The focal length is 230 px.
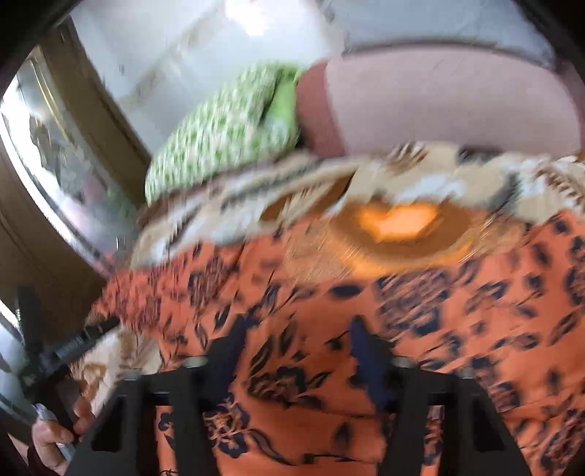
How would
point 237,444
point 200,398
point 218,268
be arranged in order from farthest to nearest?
point 218,268
point 237,444
point 200,398

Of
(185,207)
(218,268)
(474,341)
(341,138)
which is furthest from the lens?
(185,207)

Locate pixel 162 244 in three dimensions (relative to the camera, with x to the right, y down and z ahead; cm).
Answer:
(-32.4, -3.2, 47.6)

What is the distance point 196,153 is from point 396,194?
430mm

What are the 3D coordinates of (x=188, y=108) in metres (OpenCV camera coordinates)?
(-0.471, -0.650, 0.738)

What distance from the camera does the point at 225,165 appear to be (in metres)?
0.429

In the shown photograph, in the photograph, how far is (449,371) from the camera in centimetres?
11.8

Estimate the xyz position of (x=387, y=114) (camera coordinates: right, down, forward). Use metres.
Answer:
(0.168, -0.266, 0.329)

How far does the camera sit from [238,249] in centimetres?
30.8

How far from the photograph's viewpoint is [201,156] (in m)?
0.438

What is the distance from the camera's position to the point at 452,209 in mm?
202

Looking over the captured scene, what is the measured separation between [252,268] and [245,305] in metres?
0.054

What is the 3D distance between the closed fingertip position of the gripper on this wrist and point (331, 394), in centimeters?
7.5

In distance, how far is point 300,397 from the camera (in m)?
0.156

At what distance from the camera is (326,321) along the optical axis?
0.187 m

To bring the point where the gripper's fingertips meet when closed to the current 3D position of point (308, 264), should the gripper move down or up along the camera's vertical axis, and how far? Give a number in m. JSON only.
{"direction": "up", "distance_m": 0.028}

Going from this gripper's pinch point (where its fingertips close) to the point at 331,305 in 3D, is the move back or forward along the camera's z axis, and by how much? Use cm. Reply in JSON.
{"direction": "forward", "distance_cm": 6.5}

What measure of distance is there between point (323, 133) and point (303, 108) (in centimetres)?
7.9

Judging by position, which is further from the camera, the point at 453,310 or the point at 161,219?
the point at 161,219

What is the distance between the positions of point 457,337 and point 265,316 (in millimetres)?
178

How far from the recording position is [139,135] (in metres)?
0.801

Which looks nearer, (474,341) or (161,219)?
(474,341)

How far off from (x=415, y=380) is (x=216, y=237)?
373 mm

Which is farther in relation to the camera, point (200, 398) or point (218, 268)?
point (218, 268)

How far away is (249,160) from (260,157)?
0.075 ft

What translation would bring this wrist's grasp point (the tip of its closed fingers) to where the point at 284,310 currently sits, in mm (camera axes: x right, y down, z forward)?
(-12, 15, 86)

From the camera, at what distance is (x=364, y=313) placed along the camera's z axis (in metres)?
0.176
